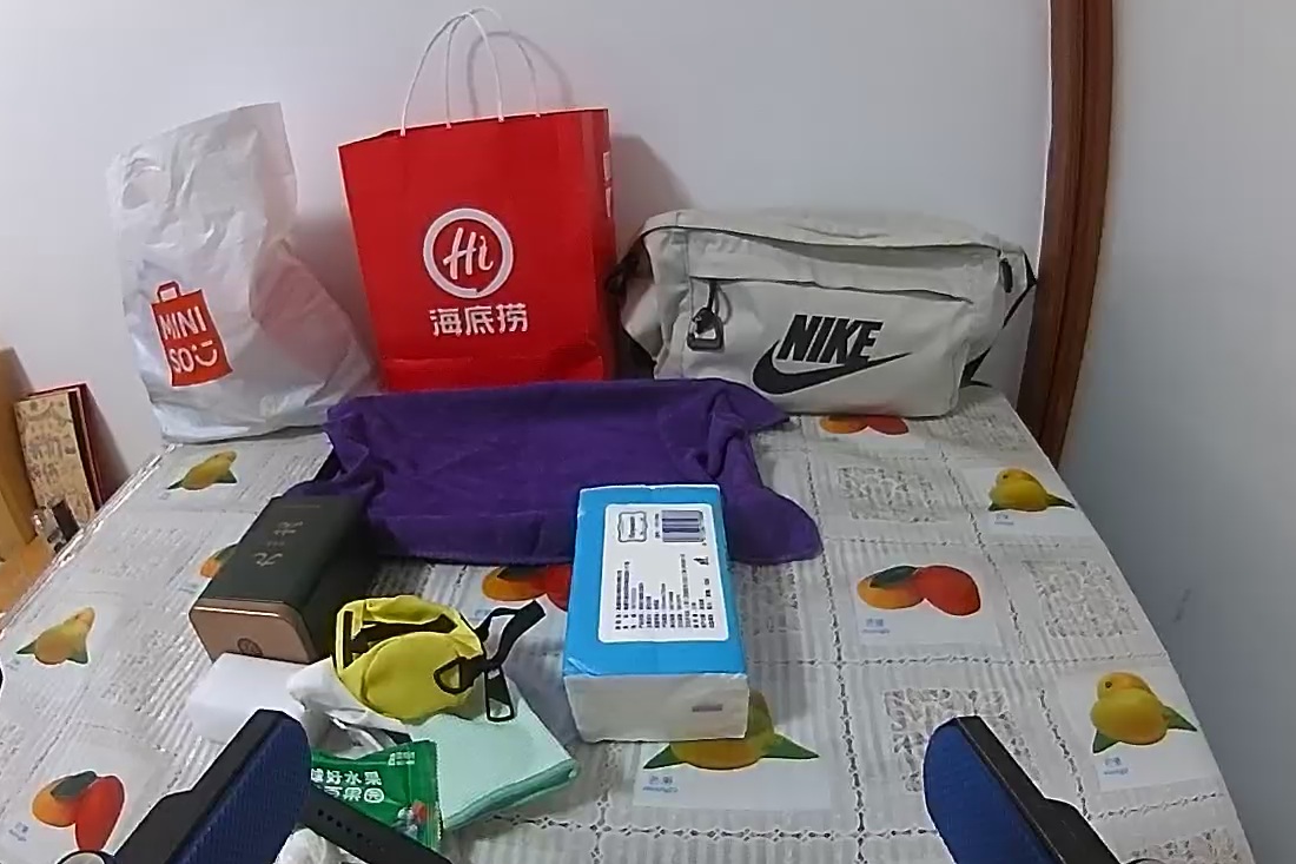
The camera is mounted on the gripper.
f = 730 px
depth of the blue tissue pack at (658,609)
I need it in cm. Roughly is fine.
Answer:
It's roughly 37 cm from the lens.
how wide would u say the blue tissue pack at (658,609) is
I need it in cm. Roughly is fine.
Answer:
The blue tissue pack at (658,609): about 9 cm.
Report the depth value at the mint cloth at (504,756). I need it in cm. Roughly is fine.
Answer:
About 32 cm.
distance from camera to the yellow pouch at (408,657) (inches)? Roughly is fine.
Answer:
That's 13 in.
